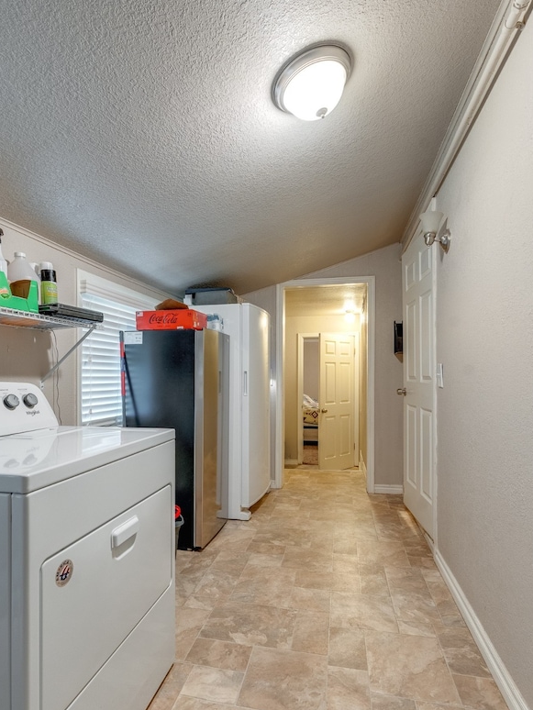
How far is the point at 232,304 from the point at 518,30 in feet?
7.37

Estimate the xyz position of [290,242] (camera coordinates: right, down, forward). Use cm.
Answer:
(18, -87, 298)

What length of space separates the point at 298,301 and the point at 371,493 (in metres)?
2.58

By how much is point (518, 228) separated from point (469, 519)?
4.16 feet

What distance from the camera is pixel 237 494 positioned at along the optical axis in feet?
9.75

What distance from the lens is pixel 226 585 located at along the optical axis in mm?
1981

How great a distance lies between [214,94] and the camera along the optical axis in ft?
4.49

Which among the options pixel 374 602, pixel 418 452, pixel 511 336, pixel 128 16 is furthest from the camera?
pixel 418 452

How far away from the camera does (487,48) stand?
147 centimetres

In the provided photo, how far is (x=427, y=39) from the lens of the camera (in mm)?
1413

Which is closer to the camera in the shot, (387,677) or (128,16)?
(128,16)

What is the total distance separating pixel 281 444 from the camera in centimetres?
390

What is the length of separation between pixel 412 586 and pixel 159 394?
1.85 meters

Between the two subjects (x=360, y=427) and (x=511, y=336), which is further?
(x=360, y=427)

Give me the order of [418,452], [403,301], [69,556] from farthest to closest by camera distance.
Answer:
[403,301], [418,452], [69,556]

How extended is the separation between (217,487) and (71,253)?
1802 mm

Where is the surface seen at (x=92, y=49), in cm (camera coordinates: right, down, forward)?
(-49, -85, 107)

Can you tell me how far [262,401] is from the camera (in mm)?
3388

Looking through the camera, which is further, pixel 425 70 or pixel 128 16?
pixel 425 70

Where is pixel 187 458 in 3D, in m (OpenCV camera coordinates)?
(-0.51, 0.67, 2.39)

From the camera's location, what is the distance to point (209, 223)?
231 cm

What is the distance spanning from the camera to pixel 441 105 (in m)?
1.81

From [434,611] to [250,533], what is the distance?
4.25 feet
